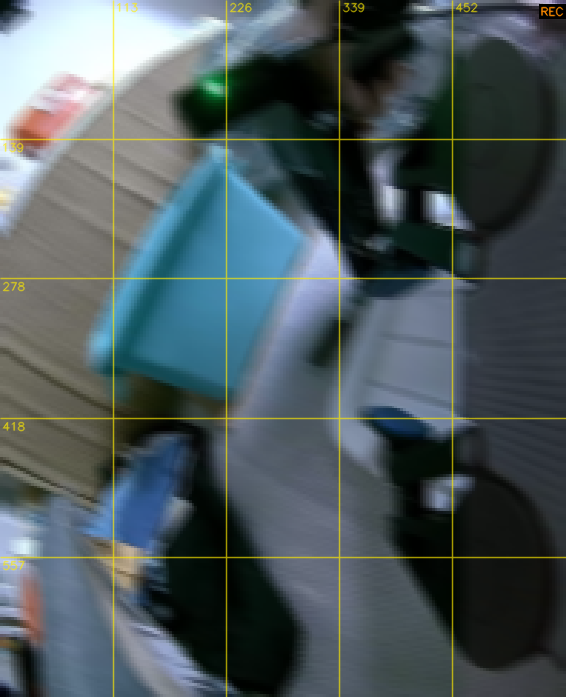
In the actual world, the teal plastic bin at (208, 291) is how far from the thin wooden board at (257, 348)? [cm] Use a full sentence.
The distance of the teal plastic bin at (208, 291) from the thin wooden board at (257, 348) is about 8.6 centimeters.
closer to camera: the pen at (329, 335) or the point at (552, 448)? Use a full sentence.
In the depth comparison of the pen at (329, 335) and the point at (552, 448), the closer one is the point at (552, 448).
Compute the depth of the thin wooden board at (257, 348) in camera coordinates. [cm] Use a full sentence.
The thin wooden board at (257, 348) has a depth from the camera of 35.3 centimeters.
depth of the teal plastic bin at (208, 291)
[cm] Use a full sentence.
Looking through the camera, the teal plastic bin at (208, 291) is about 30.1 centimeters away.
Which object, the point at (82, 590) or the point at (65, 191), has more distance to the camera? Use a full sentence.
Seen from the camera, of the point at (82, 590) and the point at (65, 191) the further one is the point at (65, 191).
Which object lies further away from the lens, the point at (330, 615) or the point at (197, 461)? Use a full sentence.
Of the point at (330, 615) and the point at (197, 461), the camera is farther from the point at (197, 461).
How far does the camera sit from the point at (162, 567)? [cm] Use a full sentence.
The point at (162, 567) lies at roughly 23.8 centimeters from the camera.
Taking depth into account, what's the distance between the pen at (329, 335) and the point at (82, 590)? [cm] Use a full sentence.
The Euclidean distance from the pen at (329, 335) to the point at (82, 590) measures 36.4 centimeters.
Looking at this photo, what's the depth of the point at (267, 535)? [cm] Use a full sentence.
Relative to the camera, the point at (267, 535) sits at a depth of 23.0 centimeters.
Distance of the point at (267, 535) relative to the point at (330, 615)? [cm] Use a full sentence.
The direct distance between the point at (330, 615) and the point at (267, 535) works out to 8.8 centimeters.
